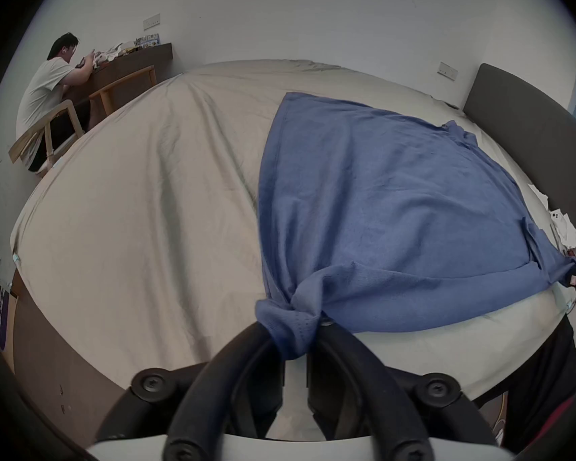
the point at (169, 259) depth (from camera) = 5.5 inches.
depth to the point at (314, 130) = 10.9 inches.
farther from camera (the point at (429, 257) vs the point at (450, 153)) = The point at (450, 153).
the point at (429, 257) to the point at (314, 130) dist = 9.6 inches.
